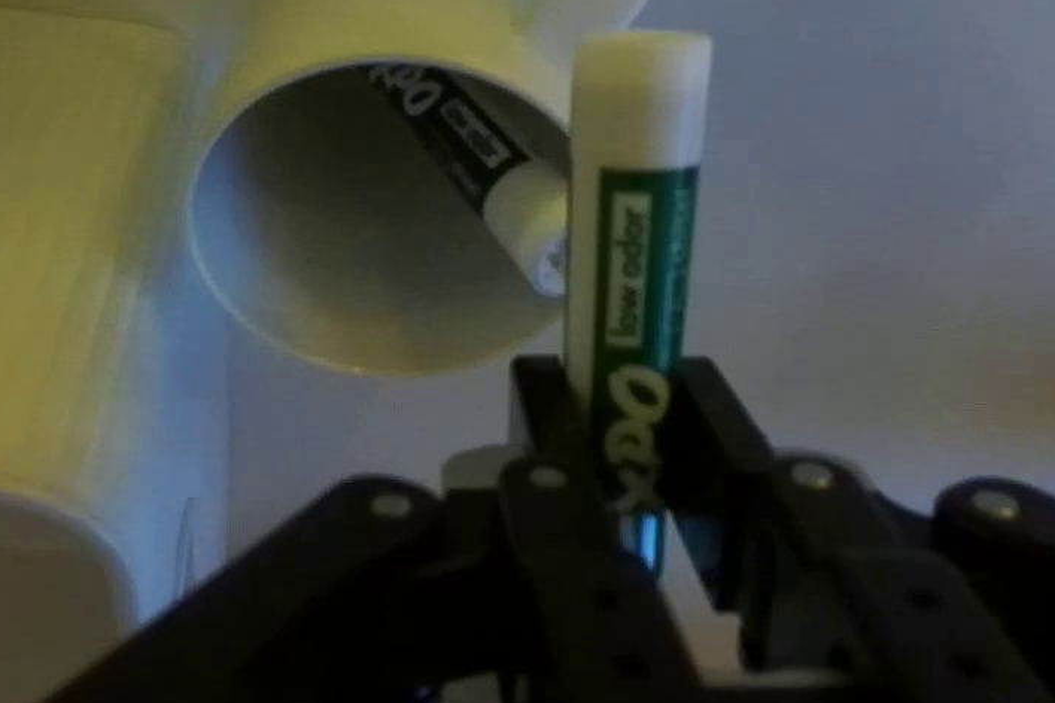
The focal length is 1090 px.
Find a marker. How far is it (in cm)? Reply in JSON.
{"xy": [642, 72], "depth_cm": 14.4}
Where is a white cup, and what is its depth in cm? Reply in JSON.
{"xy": [358, 268], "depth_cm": 25.2}
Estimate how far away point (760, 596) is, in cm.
12.9
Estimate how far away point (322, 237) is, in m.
0.256
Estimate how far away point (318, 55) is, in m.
0.187
